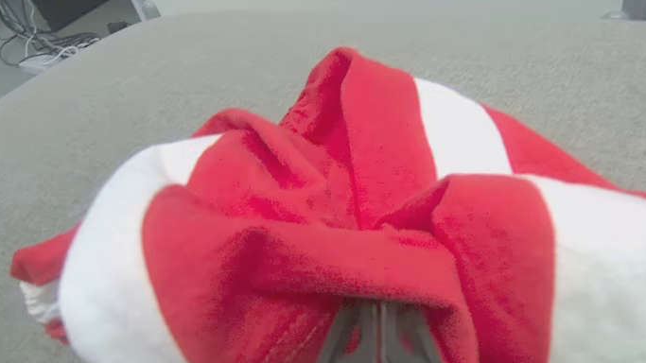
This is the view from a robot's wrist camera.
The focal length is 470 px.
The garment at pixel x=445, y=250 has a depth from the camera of 4 inches.
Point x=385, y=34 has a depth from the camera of 15 inches.
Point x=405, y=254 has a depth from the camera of 4 inches.
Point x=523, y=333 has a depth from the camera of 4 inches.
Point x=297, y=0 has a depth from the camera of 36 inches.
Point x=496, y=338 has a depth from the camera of 4 inches.
